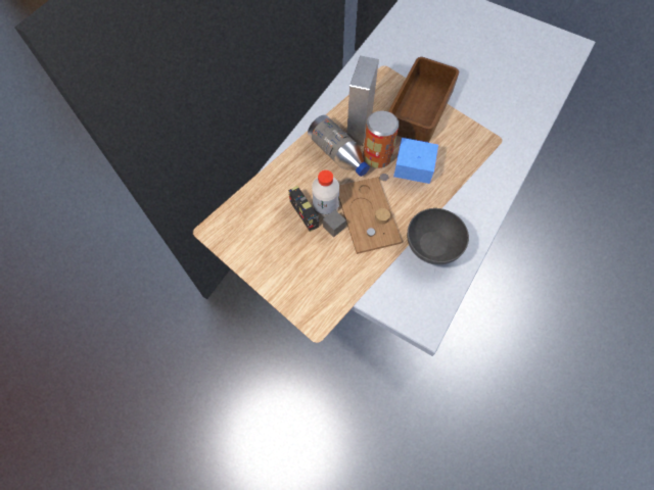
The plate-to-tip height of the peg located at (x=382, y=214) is 15 mm.
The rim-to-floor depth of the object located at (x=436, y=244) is 43 mm.
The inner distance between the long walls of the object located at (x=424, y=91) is 96 mm.
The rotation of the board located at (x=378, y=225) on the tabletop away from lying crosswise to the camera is 75 deg.
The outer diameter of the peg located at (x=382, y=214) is 31 mm.
